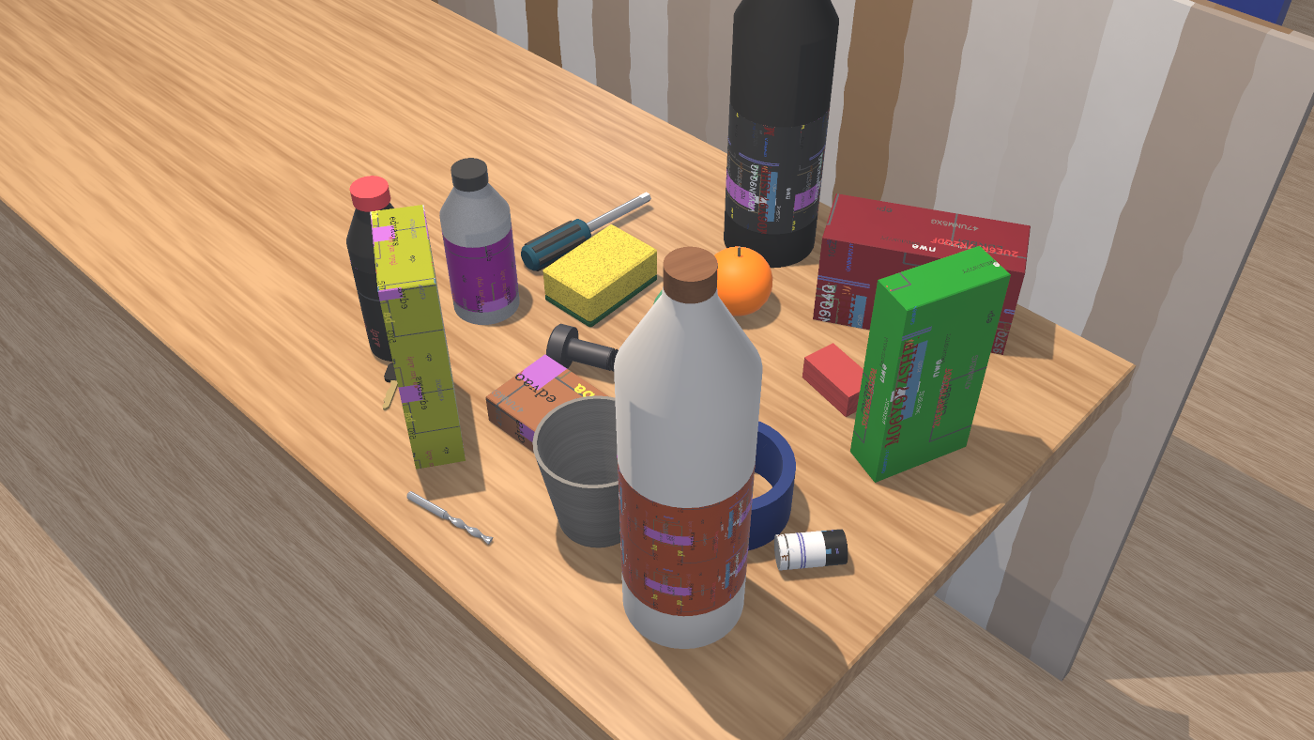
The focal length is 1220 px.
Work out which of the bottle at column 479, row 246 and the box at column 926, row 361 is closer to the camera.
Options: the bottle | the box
the box
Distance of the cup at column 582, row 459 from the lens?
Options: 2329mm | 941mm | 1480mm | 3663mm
941mm
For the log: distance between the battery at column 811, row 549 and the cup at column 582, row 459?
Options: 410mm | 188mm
188mm
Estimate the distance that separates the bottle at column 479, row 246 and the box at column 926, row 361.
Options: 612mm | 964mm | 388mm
388mm
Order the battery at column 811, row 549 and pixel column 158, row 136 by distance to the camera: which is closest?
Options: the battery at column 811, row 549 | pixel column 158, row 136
the battery at column 811, row 549
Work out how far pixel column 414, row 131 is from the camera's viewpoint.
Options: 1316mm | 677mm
1316mm
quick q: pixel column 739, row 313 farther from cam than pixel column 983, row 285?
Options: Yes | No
Yes
